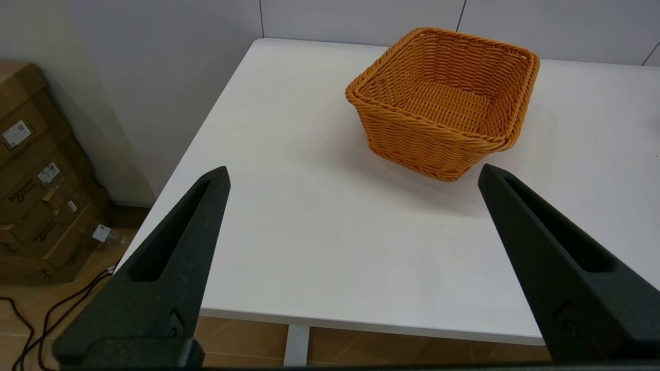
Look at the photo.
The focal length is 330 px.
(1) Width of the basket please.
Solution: roughly 19.2 cm
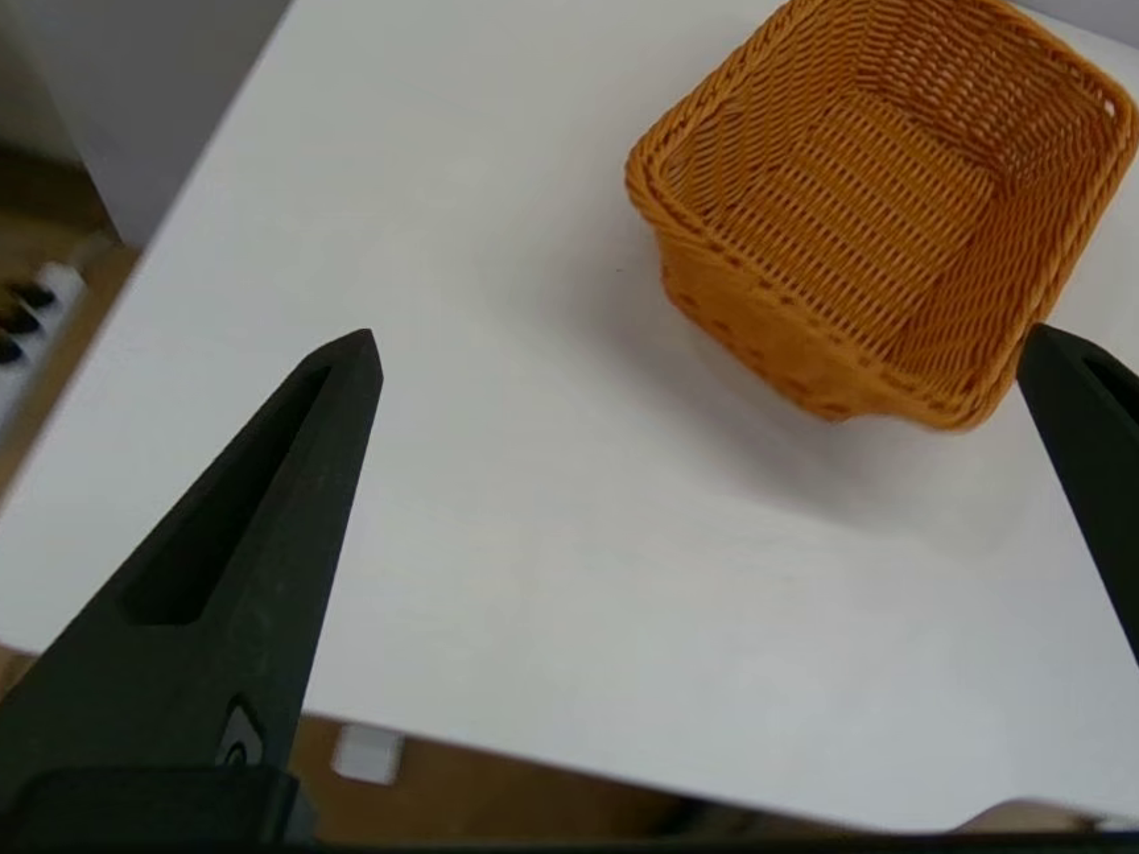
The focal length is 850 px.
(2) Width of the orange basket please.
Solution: roughly 19.0 cm
